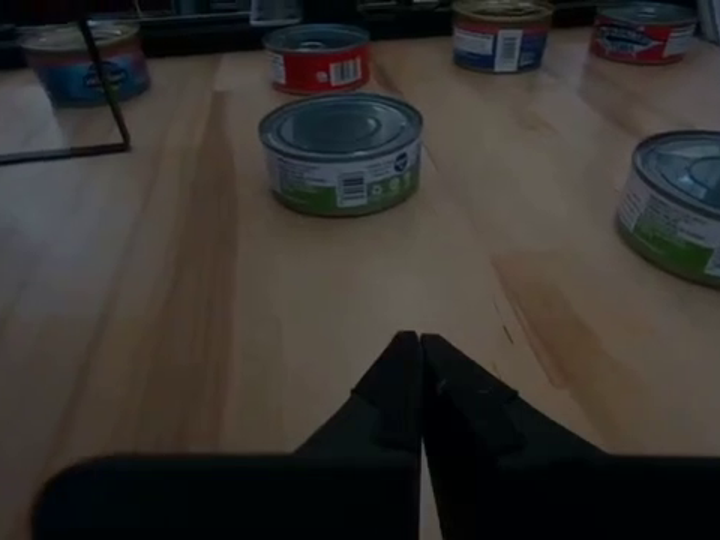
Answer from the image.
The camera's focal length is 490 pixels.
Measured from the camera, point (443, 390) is 3.1 inches away.
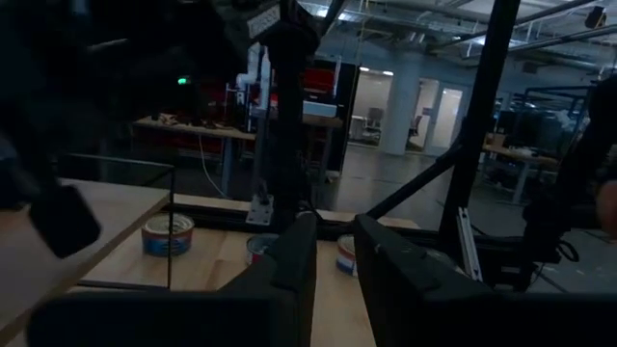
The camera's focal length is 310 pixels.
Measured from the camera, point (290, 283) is 2.4 inches away.
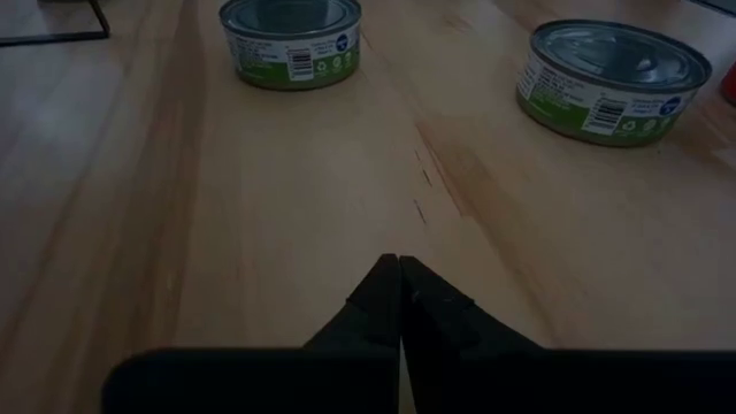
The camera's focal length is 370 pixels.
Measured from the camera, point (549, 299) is 4.9 inches away.
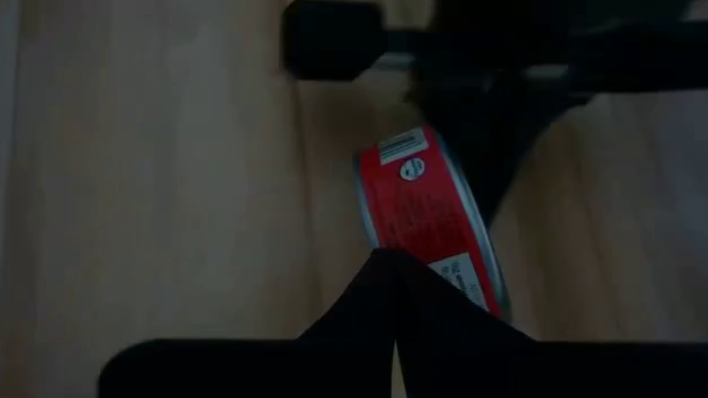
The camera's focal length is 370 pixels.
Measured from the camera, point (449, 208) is 4.4 inches away.
